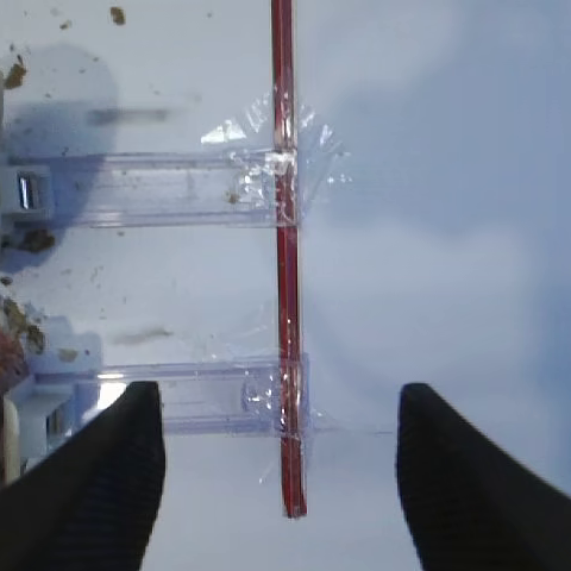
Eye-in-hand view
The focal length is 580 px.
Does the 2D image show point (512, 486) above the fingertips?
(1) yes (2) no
(2) no
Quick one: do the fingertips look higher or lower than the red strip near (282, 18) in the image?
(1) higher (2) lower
(2) lower
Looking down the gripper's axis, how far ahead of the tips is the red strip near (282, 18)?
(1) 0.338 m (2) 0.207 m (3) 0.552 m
(2) 0.207 m
